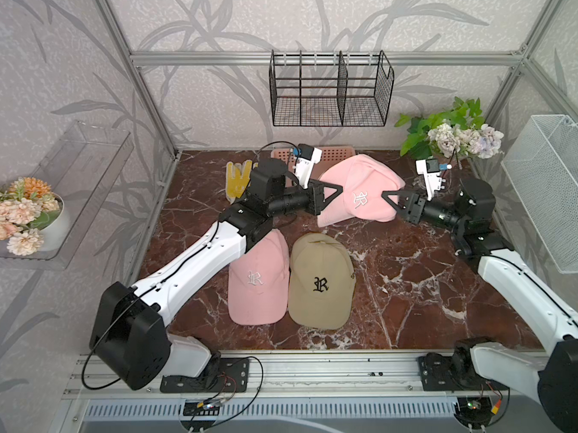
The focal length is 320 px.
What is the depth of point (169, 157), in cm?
125.1
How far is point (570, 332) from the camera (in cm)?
42.8
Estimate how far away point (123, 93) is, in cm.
97.1
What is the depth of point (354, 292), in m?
0.875
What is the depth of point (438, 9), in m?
0.878
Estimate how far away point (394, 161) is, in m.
1.205
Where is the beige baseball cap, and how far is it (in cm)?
(322, 281), 83.1 cm
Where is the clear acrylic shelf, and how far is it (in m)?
(85, 166), 0.758 m
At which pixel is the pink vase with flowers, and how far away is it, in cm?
(453, 136), 85.2 cm
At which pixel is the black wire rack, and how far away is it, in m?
(305, 89), 1.058 m
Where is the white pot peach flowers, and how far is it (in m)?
(28, 214), 0.518 m
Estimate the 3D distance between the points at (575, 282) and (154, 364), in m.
0.961
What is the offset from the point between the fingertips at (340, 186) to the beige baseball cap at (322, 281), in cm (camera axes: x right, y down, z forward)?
-3.7, 25.5, 9.9
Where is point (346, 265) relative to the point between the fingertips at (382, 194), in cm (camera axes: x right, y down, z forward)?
-7.3, 19.9, 10.8
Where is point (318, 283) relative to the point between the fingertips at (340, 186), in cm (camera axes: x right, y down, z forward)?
-4.7, 25.8, 9.5
